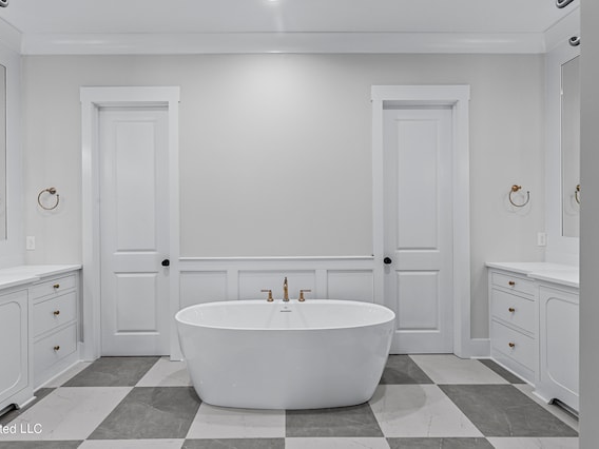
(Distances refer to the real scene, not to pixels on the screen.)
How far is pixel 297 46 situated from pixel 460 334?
2838mm

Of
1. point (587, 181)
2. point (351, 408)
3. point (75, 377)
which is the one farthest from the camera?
point (75, 377)

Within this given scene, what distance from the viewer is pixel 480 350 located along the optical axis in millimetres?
3491

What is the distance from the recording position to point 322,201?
3468mm

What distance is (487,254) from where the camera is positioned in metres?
3.53

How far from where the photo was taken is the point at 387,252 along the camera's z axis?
358cm

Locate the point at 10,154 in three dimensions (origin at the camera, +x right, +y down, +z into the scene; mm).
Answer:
(-2412, -584, 3270)

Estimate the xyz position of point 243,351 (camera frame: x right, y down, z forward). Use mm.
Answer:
(-343, 770, 2421)

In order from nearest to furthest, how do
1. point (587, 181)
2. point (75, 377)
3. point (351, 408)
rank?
point (587, 181) < point (351, 408) < point (75, 377)

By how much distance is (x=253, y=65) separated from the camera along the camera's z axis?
3.44 meters

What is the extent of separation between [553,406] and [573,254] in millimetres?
1227

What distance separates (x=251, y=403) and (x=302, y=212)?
160 cm

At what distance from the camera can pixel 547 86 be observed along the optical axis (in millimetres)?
3520

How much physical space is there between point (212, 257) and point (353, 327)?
149 cm

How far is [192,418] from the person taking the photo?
237 centimetres

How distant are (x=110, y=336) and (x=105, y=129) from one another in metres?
1.83

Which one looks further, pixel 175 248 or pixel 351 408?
pixel 175 248

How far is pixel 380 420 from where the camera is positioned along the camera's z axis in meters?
2.38

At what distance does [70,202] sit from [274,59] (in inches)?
84.7

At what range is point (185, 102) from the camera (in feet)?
11.2

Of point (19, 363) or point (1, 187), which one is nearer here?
point (19, 363)

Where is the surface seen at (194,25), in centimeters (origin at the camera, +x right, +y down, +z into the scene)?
(-86, -162, 325)
